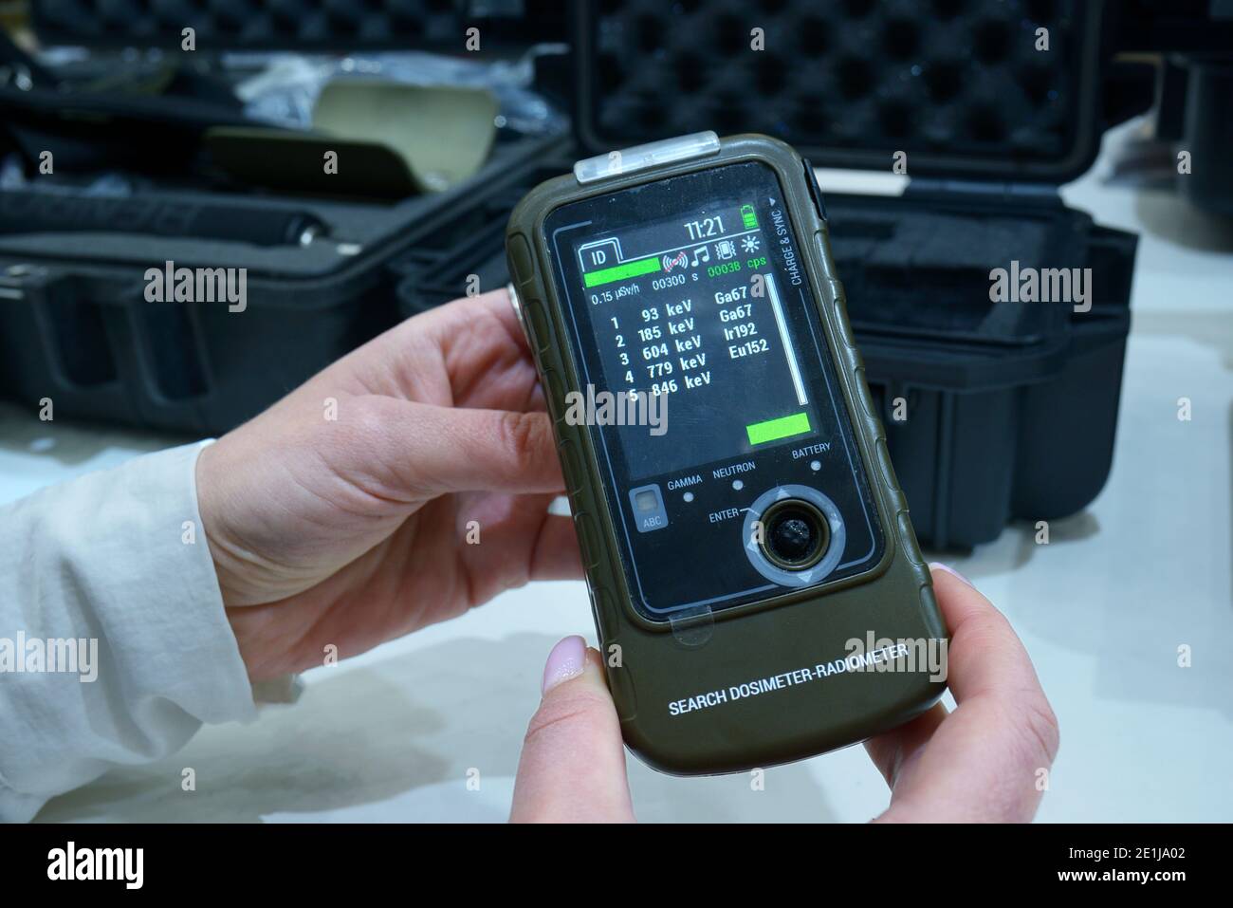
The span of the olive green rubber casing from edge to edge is 7.1 cm.
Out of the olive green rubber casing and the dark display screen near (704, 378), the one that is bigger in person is the olive green rubber casing.
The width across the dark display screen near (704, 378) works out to 5.6 cm.
